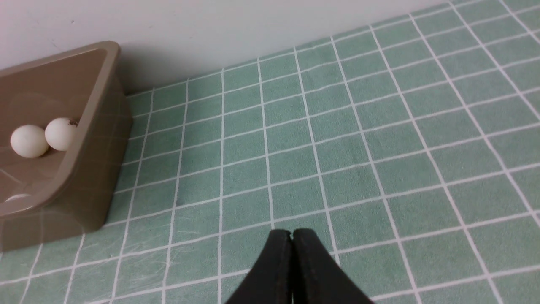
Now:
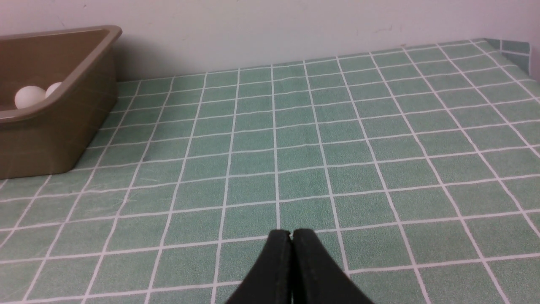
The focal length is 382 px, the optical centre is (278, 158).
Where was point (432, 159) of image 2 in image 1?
[513, 174]
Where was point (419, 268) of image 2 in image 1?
out of view
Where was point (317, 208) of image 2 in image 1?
[385, 261]
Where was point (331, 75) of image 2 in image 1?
[368, 55]
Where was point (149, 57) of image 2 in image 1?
[157, 62]
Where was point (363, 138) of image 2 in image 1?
[423, 149]
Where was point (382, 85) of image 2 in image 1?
[433, 64]
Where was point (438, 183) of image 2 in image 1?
[526, 210]
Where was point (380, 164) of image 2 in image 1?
[450, 188]
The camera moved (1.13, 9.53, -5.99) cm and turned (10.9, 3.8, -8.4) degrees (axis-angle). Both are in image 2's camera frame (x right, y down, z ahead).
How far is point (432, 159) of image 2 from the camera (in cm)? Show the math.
Match in image 1: (513, 174)
Lens distortion: small
Without the rotation = (513, 174) rotated by (-10.9, -3.8, 8.4) degrees = (477, 279)
Disparity in y = 279 - 159 = 120 px
Pixels from centre = 279 - 158 = 121 px
Depth = (focal length × move down - pixels from centre × move ahead) / disparity = (382 × 9.53 - 121 × (-5.99)) / 120 = (3640.46 - (-724.79)) / 120 = 4365.25 / 120 = 36.4 cm
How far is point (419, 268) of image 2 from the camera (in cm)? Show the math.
Match in image 1: out of view, so can't triangulate
Estimated depth ≈ 27.3 cm
